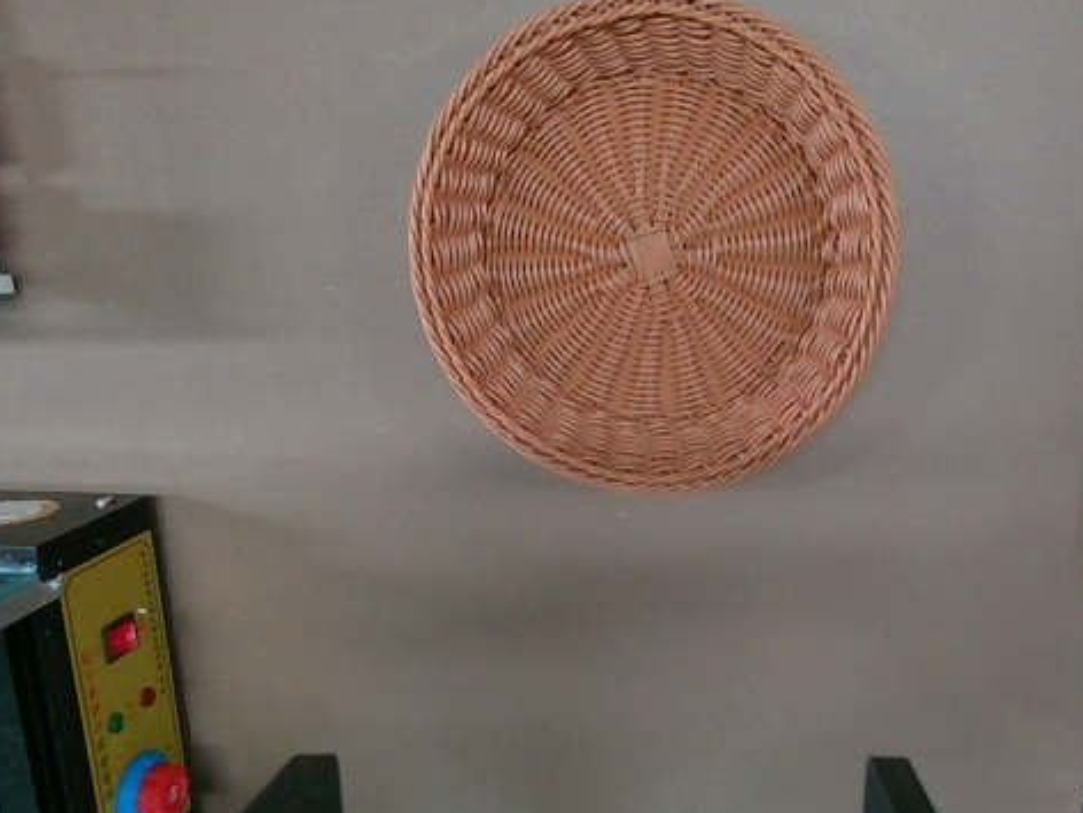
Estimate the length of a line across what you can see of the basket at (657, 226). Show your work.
True size ≈ 28.8 cm
Edge pixels: (411, 238), (895, 238)
Size in pixels = 895 − 411 = 484 px
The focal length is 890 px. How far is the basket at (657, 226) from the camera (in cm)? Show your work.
Depth = focal length × true size ÷ size in pixels = 890 × 28.8 ÷ 484 = 53.0 cm
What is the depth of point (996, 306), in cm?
58.3
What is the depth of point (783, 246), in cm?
57.0
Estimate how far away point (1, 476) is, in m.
0.641
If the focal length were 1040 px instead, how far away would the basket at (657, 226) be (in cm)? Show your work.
Depth = focal length × true size ÷ size in pixels = 1040 × 28.8 ÷ 484 = 61.9 cm
